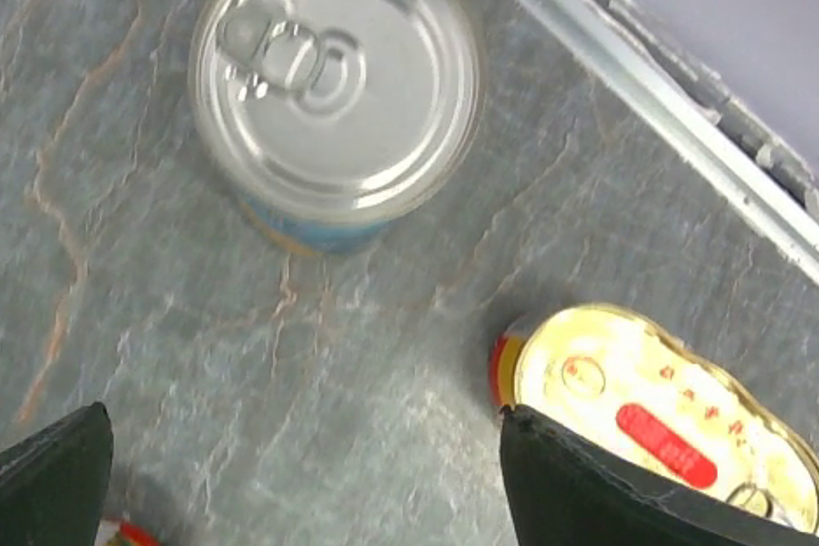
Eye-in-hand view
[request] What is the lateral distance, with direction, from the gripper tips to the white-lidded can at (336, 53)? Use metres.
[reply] Right: 0.010 meters
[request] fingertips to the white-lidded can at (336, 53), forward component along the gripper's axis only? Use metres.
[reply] 0.108 meters
